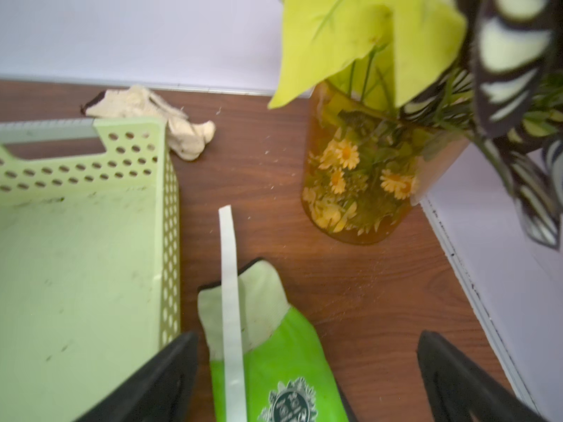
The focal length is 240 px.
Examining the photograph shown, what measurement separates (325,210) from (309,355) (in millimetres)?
136

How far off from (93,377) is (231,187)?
0.22 metres

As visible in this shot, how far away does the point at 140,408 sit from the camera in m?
0.07

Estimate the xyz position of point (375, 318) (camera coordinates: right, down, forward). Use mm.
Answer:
(100, 105, 242)

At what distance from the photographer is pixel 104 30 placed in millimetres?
404

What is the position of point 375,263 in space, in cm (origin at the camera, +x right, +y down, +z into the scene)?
(11.6, 6.0, 28.0)

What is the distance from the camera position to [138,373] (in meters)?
0.08

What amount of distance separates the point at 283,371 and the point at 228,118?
0.38 metres

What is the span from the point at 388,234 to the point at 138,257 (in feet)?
0.95

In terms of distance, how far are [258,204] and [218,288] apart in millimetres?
121

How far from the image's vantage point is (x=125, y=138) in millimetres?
256

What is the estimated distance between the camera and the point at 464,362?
0.07m

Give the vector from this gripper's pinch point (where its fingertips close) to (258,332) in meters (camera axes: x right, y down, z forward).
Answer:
(-0.027, 0.050, 0.115)

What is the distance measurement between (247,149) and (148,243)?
19.2 centimetres

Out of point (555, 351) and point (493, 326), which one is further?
point (493, 326)

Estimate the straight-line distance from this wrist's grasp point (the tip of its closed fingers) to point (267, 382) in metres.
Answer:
0.12

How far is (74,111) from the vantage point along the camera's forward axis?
1.365ft

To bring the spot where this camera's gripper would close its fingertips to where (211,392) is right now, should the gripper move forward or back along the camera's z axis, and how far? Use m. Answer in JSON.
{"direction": "forward", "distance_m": 0.105}

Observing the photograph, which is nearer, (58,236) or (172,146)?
(58,236)

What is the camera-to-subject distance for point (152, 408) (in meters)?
0.07

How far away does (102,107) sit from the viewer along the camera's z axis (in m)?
0.40

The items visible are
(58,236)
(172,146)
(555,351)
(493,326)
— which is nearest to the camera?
(555,351)

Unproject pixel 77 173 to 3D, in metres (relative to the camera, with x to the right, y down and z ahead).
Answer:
(-0.229, -0.040, 0.283)

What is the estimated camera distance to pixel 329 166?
0.23 metres

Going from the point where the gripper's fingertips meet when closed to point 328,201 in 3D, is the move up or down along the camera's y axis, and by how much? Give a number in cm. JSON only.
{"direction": "up", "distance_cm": 6.1}

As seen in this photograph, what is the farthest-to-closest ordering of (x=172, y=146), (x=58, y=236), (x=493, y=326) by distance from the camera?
1. (x=172, y=146)
2. (x=58, y=236)
3. (x=493, y=326)

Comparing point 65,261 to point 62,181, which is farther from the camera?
point 62,181
